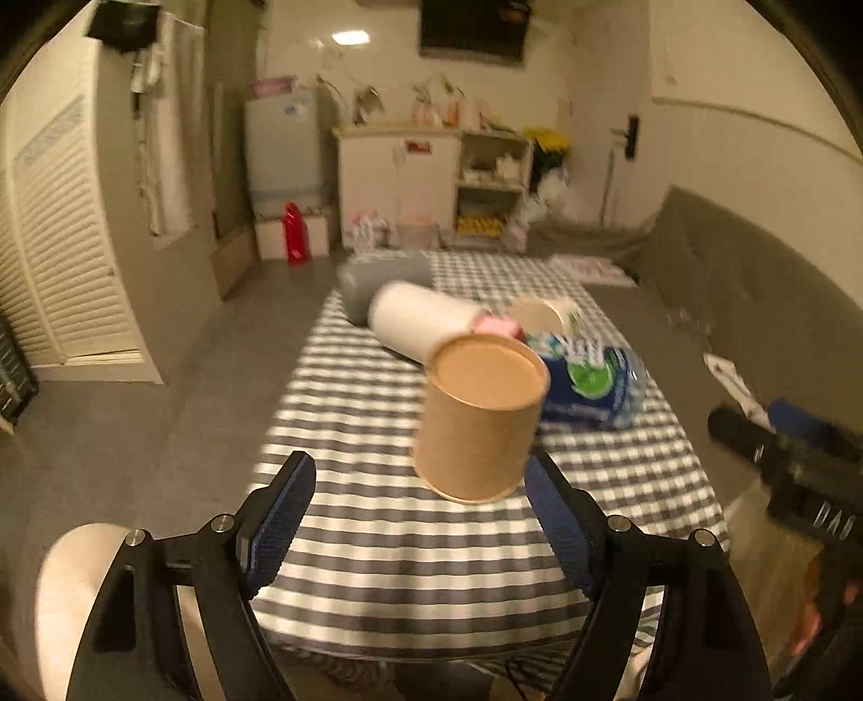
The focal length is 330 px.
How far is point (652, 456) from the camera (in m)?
0.233
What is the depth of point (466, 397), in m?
0.179
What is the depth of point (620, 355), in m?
0.234
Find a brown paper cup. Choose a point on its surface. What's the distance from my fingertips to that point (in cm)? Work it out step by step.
Where the fingertips would meet: at (418, 455), depth ≈ 13.1 cm
Brown paper cup: at (486, 385), depth ≈ 18.7 cm
Ahead = object depth - fingertip depth = 18.7 - 13.1 = 5.6 cm
Right of the fingertips ≈ 3.9 cm
Down from the fingertips ≈ -2.5 cm
Total distance = √(ahead² + right² + down²) = √(5.6² + 3.9² + (-2.5)²) = 7.3 cm
